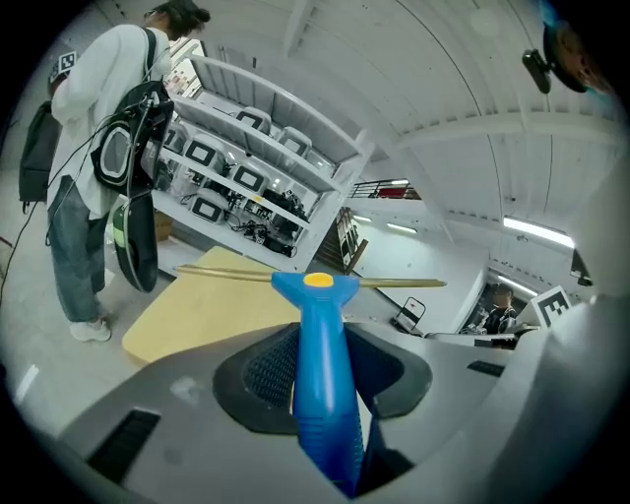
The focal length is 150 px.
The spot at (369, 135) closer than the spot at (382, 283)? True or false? False
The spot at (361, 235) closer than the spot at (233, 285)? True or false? False
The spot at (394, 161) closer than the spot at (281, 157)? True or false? False
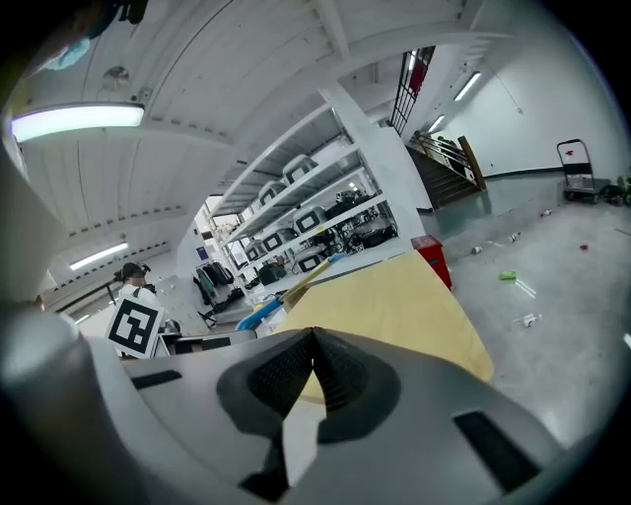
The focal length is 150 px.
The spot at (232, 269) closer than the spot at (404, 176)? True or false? True
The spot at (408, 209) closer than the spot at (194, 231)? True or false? True
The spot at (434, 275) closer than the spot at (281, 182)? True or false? True
